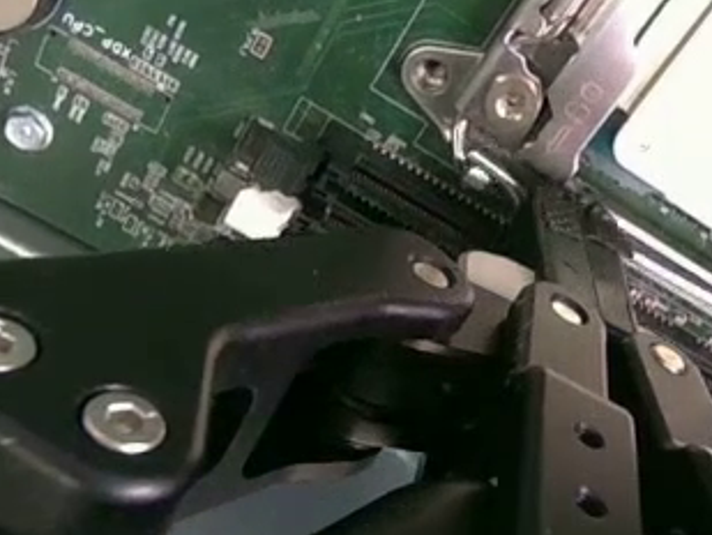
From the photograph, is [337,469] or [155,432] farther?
[337,469]

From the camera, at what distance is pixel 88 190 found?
16.9cm

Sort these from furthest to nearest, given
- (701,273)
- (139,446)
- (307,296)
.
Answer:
1. (701,273)
2. (307,296)
3. (139,446)

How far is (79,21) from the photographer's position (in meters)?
0.154

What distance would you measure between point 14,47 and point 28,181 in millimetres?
24

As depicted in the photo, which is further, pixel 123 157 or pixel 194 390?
pixel 123 157

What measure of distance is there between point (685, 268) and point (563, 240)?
2.9cm

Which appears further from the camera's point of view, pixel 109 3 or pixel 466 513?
pixel 109 3

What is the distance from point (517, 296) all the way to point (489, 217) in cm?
3.7

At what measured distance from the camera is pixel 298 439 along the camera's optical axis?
10.6 cm

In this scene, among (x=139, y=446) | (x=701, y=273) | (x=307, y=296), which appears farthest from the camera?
(x=701, y=273)

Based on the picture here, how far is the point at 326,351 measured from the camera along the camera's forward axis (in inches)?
4.17

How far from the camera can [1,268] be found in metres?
0.083

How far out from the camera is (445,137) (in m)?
0.149

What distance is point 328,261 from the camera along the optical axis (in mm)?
104

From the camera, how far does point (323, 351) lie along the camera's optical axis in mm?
106

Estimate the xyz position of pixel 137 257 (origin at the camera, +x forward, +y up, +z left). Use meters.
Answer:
(0.092, 0.001, 0.021)

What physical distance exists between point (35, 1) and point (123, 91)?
1.9 centimetres

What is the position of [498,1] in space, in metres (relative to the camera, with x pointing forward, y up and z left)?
(0.140, 0.041, -0.022)

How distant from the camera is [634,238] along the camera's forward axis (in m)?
0.151

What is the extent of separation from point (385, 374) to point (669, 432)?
0.110ft

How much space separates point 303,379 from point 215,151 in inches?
2.55

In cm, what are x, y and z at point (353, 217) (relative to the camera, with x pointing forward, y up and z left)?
(15.8, 0.8, 0.0)
